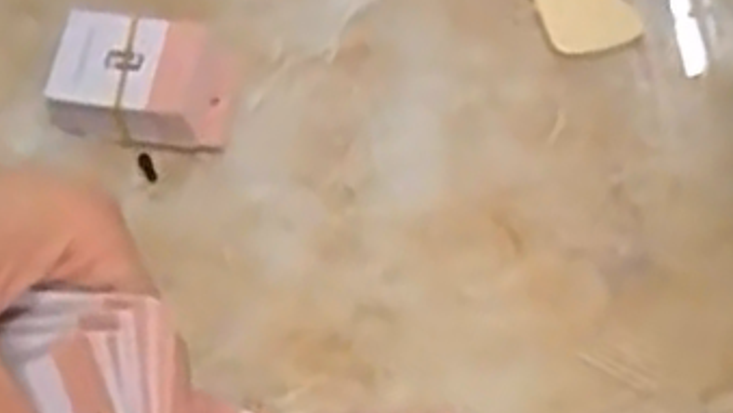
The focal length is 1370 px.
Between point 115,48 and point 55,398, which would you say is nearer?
point 55,398

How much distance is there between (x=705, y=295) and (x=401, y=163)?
0.379 feet

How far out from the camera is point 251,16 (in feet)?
1.740

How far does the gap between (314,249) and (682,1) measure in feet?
0.596

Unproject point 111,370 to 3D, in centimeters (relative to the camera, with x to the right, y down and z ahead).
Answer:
(-6.1, 3.9, 32.2)

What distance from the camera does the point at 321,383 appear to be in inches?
17.75

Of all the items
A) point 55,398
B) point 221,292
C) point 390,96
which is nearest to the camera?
point 55,398

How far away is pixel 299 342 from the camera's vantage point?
1.496 feet

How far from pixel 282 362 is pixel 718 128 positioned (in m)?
0.187

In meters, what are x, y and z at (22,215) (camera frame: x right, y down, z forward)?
(-0.084, 0.002, 0.330)

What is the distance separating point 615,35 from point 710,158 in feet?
0.203

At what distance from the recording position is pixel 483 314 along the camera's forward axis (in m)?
0.468

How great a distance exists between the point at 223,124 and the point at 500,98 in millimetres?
104

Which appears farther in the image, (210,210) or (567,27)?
(567,27)

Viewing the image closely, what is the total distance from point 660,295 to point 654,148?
0.202 ft

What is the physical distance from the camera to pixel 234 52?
51.8cm

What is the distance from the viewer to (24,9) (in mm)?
515

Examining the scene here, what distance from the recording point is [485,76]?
1.704ft

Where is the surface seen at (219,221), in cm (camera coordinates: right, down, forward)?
(-5.2, 0.5, 47.8)

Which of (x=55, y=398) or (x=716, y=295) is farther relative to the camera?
(x=716, y=295)

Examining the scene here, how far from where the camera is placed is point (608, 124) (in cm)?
51.2

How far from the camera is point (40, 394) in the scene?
0.329 meters

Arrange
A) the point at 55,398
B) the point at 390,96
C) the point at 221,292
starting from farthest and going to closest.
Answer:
the point at 390,96, the point at 221,292, the point at 55,398
